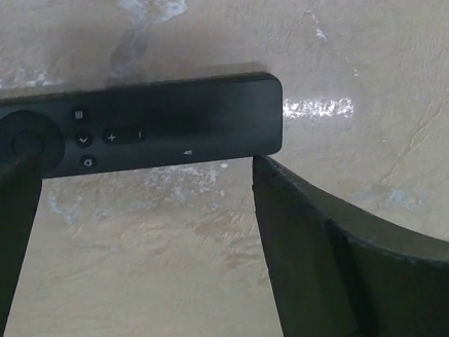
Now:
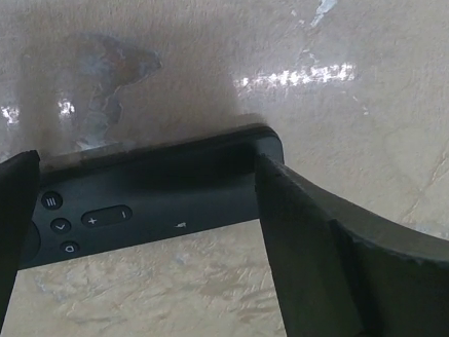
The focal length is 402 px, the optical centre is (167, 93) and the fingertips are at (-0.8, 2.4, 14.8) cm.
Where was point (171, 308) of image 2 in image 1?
[167, 243]
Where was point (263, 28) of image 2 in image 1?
out of view
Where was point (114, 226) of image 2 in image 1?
[129, 146]
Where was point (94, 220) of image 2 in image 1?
[113, 136]
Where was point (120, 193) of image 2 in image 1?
[138, 116]
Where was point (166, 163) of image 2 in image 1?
[181, 93]
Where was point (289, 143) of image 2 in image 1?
[288, 93]
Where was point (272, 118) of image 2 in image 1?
[275, 68]
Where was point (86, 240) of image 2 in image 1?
[103, 157]
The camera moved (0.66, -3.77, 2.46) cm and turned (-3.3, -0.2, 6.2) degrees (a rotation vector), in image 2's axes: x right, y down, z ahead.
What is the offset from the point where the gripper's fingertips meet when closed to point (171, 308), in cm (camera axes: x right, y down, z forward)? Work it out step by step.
Match in image 1: (167, 243)
Lens distortion: small
Without the rotation = (167, 243) rotated by (3.3, 0.2, -6.2) degrees = (183, 216)
Disparity in y = 216 − 308 = -92 px
Pixels from centre = 216 − 93 = 123 px
Depth = (focal length × move down − pixels from centre × move ahead) / disparity = (402 × (-3.77) − 123 × 2.46) / (-92) = (-1515.54 − 302.58) / (-92) = -1818.12 / (-92) = 19.8 cm
Right of the camera = (x − centre x) × depth / focal length = (171 − 167) × 19.8 / 402 = 0.2 cm
Down from the camera = (y − centre y) × depth / focal length = (308 − 93) × 19.8 / 402 = 10.6 cm
From the fingertips = (right, down, depth) − fingertips = (0.2, 10.6, 19.8) − (-0.8, 2.4, 14.8) = (1.0, 8.2, 5.0) cm
Between the fingers? no
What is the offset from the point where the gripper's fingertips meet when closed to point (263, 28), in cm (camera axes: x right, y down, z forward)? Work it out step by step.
Match in image 1: out of view, so can't triangulate
Estimated depth ≈ 14.7 cm
Right of the camera = (x − centre x) × depth / focal length = (263 − 167) × 14.7 / 402 = 3.5 cm
Down from the camera = (y − centre y) × depth / focal length = (28 − 93) × 14.7 / 402 = -2.4 cm
From the fingertips = (right, down, depth) − fingertips = (3.5, -2.4, 14.7) − (-0.8, 2.4, 14.8) = (4.3, -4.8, -0.1) cm
Between the fingers? no
